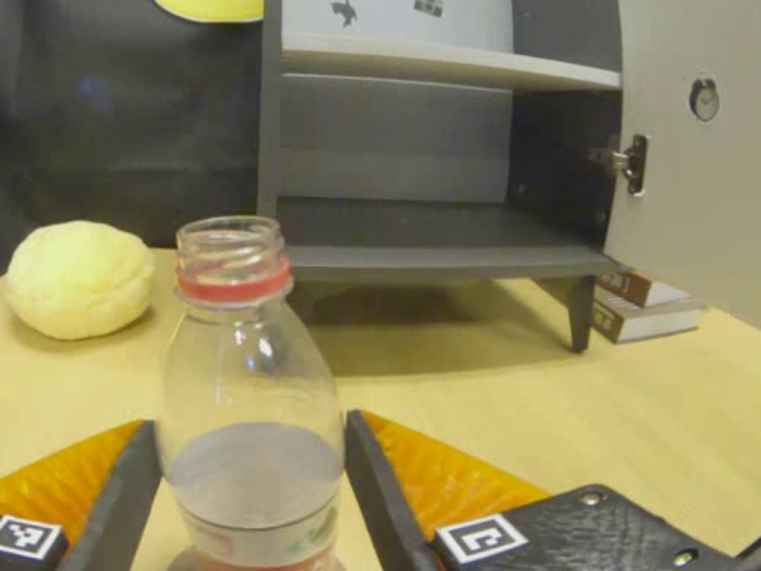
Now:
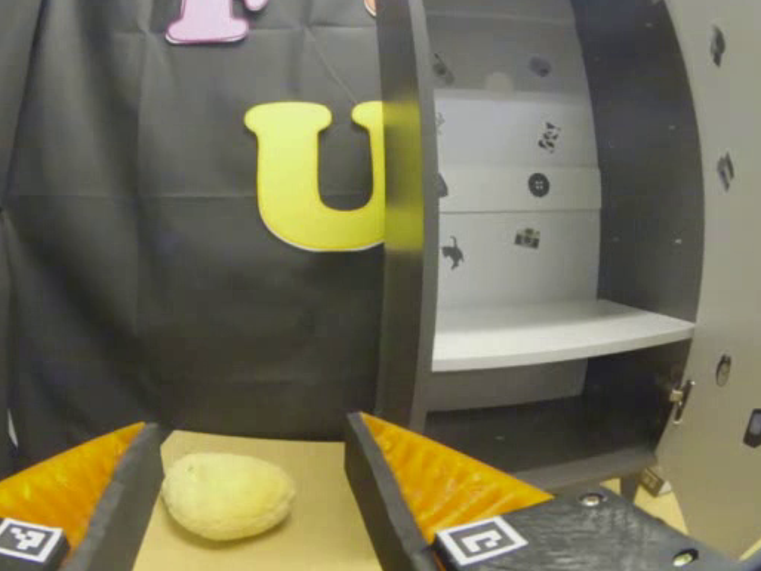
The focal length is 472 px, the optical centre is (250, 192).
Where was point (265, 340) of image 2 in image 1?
[147, 124]
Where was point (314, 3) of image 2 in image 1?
out of view
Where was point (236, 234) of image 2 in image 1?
[123, 9]
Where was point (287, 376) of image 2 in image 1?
[170, 165]
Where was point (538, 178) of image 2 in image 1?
out of view
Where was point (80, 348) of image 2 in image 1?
out of view
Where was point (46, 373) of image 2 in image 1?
out of view
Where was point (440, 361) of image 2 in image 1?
[294, 39]
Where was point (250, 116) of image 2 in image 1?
out of view
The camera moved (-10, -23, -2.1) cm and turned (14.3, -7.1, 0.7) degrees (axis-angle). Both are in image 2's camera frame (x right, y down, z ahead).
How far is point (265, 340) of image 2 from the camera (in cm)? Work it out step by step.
In image 1: (147, 124)
Lens distortion: too large to triangulate
Estimated depth ≈ 79.3 cm
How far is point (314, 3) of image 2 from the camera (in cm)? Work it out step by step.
In image 1: out of view, so can't triangulate
Estimated depth ≈ 92.6 cm
